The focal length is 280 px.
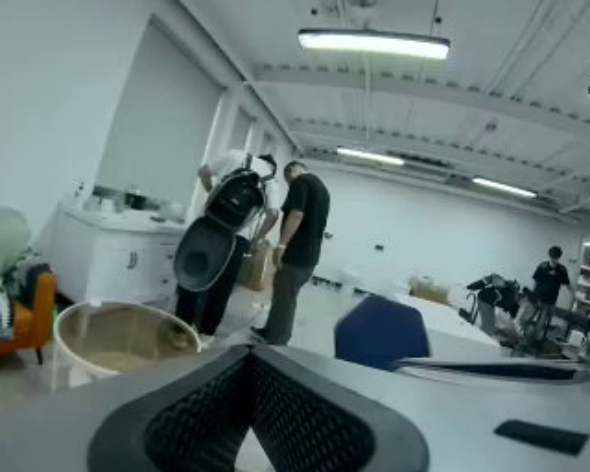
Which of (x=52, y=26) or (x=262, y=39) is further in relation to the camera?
(x=262, y=39)

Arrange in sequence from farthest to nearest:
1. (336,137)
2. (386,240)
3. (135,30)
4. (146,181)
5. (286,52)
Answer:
1. (386,240)
2. (336,137)
3. (286,52)
4. (146,181)
5. (135,30)

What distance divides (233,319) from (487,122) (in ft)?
13.045

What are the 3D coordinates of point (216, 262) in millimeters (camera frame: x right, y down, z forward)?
(-474, 169, 1641)

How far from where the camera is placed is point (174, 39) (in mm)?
2130

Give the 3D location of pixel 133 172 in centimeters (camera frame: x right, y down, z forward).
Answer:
(-146.8, -57.2, 220.9)

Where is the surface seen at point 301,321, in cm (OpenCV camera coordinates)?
(9.0, 102.6, 329.1)

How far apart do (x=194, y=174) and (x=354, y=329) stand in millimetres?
2684

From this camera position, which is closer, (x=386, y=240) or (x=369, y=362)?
(x=369, y=362)

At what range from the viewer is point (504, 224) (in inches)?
198.14

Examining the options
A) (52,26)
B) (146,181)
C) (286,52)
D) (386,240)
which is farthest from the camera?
(386,240)

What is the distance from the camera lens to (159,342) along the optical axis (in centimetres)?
125.6

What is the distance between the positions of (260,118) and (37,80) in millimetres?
3351

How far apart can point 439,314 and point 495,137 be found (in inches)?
112.40

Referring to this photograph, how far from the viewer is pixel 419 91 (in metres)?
2.736

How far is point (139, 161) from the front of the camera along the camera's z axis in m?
2.234

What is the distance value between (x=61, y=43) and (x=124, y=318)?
1.707 metres

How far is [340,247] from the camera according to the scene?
5.540m

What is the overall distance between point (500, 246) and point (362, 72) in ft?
14.483

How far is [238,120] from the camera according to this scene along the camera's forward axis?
376.3 centimetres

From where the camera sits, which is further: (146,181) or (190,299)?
(146,181)

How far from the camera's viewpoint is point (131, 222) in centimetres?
160.9

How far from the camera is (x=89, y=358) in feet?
3.348
